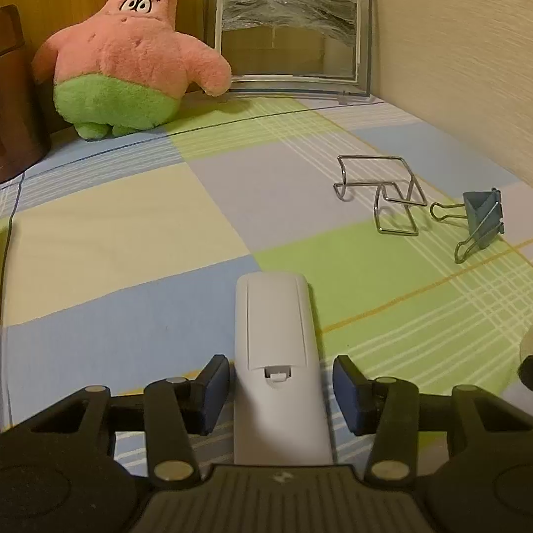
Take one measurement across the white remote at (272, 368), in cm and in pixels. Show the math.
Real size ≈ 3.5 cm
Edges: (235, 368), (320, 368)
Size in pixels = 320 − 235 = 85 px
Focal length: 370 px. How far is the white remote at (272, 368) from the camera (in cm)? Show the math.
Distance from the camera = focal length × real size / size in pixels = 370 × 3.5 / 85 = 15.2 cm
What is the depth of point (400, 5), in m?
0.360
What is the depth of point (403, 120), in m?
0.403
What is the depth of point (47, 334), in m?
0.181
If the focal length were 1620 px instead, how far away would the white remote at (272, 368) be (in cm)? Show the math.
Distance from the camera = focal length × real size / size in pixels = 1620 × 3.5 / 85 = 66.7 cm
